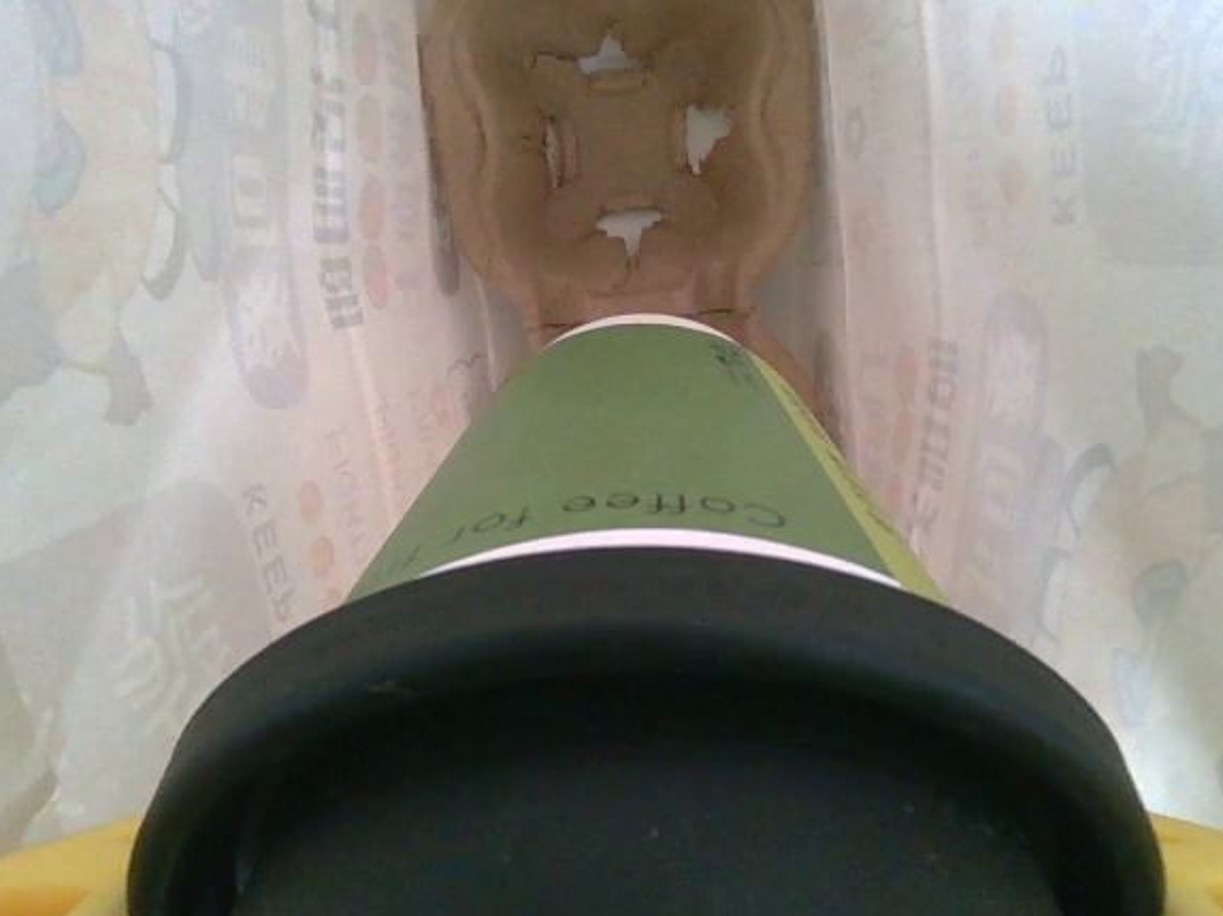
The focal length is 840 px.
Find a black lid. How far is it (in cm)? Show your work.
Pixel: (606, 761)
Edge pixels: (162, 786), (1130, 786)
Span in the image = 1130 - 162 = 968 px
True span ≈ 6.8 cm
Depth = focal length · true span / span in the image = 840 · 6.8 / 968 = 5.9 cm
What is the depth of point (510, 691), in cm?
5.8
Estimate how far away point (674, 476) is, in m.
0.076
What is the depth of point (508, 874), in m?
0.050
